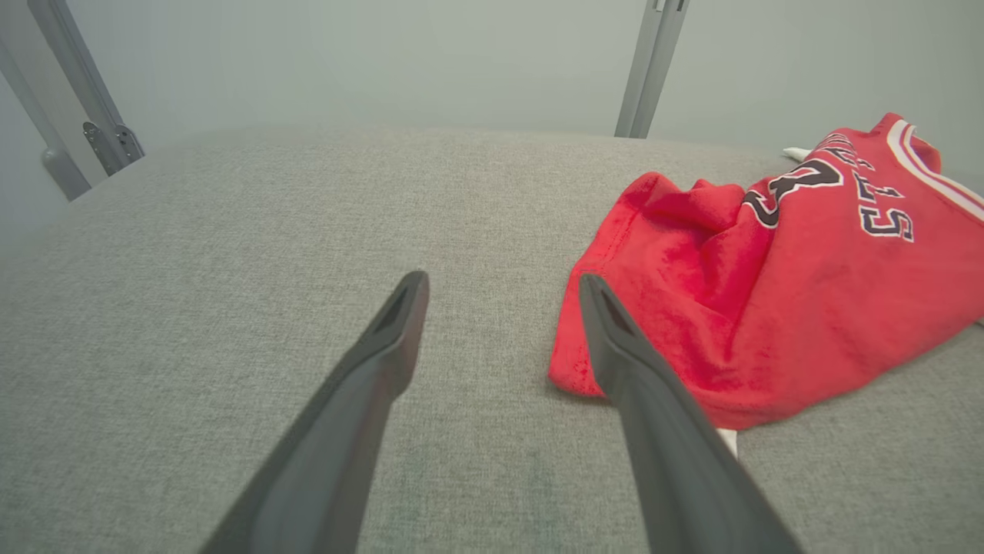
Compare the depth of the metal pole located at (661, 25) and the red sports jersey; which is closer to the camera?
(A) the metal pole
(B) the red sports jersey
B

